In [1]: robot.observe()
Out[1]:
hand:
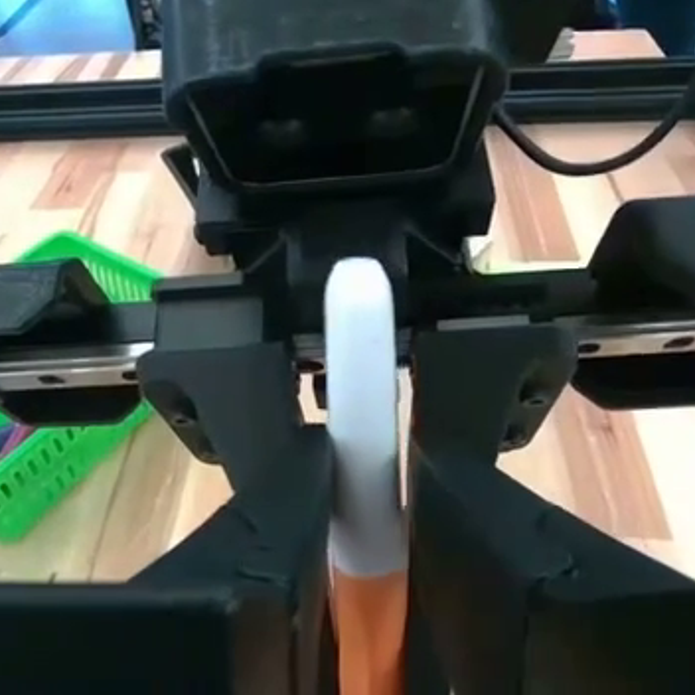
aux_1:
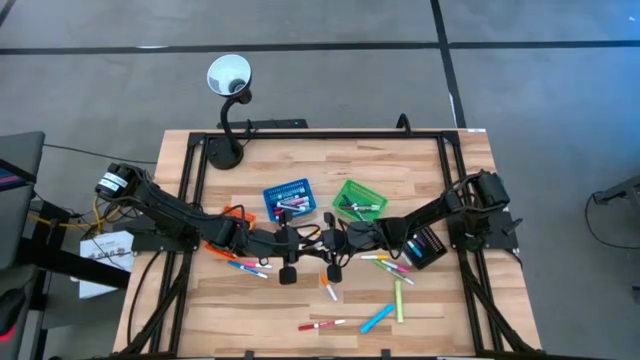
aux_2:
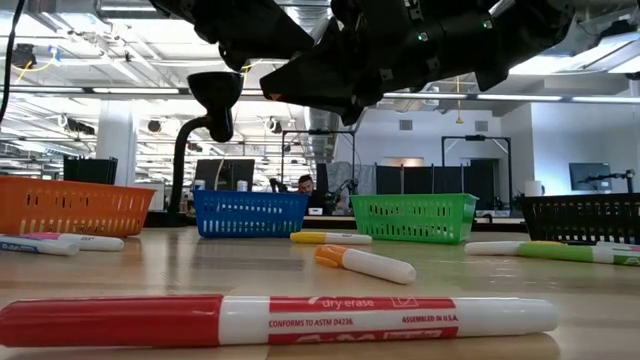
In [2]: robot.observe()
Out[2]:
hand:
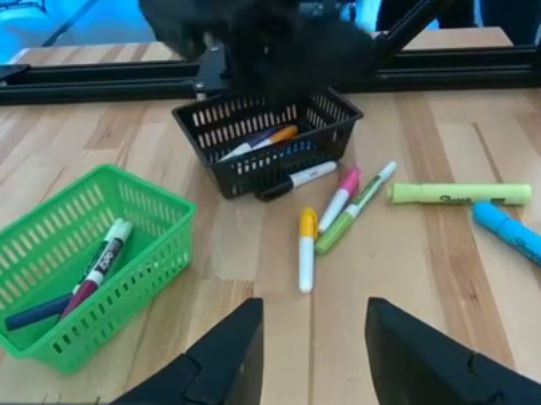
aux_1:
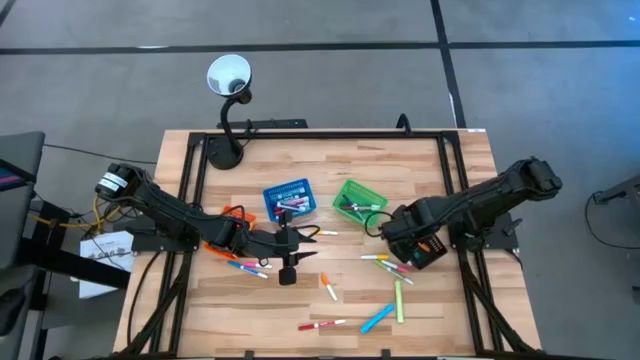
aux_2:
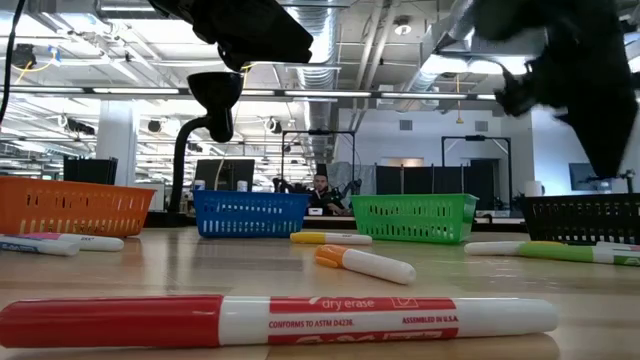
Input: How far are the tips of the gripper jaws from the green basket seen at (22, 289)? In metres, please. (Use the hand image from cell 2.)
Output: It's 0.312 m.
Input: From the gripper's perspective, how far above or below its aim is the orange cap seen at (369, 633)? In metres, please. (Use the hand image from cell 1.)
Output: Shift 0.023 m down to line up.
